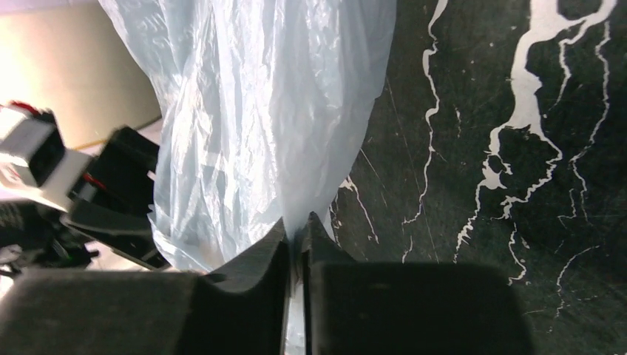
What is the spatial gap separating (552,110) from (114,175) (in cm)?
32.6

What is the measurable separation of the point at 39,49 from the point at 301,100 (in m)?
0.430

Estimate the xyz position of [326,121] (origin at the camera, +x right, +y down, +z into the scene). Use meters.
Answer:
(0.005, -0.025, 0.135)

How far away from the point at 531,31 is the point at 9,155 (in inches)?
12.60

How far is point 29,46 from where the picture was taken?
378 millimetres

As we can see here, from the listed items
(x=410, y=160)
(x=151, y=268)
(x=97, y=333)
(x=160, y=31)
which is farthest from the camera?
(x=151, y=268)

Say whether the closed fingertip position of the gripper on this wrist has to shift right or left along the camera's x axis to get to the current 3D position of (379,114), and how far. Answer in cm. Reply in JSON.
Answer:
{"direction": "right", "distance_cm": 4.2}

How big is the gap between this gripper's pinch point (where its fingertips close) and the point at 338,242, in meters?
0.134

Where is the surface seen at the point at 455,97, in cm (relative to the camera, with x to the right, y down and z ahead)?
(5.6, -3.2, 12.5)

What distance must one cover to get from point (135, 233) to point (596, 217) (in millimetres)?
301

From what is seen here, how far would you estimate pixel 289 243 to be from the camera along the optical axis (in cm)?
11.7

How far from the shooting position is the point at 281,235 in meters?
0.111

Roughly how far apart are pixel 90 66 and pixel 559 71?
20.03 inches

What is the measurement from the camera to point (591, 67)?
87mm

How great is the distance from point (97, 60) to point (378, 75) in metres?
0.441

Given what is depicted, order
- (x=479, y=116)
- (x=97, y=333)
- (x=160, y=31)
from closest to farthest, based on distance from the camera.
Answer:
(x=97, y=333) < (x=479, y=116) < (x=160, y=31)

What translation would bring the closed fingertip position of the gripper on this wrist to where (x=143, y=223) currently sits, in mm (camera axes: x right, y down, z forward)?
(-141, 20, 129)

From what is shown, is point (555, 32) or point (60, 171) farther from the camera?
point (60, 171)

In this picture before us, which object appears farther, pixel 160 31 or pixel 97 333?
pixel 160 31

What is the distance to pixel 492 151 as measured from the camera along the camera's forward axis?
0.399ft

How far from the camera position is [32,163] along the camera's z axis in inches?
9.53

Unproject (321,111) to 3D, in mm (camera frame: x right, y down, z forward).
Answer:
(3, -29, 134)

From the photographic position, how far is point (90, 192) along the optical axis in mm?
280

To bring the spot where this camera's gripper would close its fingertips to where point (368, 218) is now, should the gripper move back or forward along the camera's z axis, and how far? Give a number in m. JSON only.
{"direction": "forward", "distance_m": 0.068}

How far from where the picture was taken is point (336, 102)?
0.437ft

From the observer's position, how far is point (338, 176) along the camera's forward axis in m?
0.150

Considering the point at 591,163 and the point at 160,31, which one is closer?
the point at 591,163
